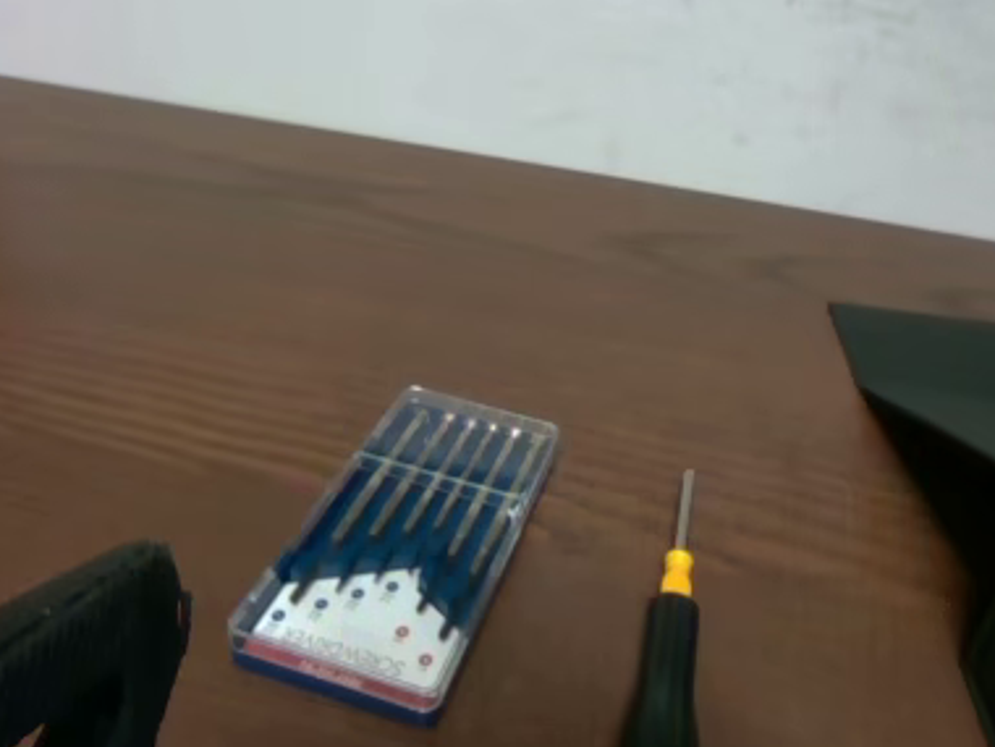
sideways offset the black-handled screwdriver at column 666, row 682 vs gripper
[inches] 0.8 inches to the right.
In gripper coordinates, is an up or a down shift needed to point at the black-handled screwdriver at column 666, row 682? Down.
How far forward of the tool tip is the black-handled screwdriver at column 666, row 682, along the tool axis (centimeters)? Around 11.1 centimeters.
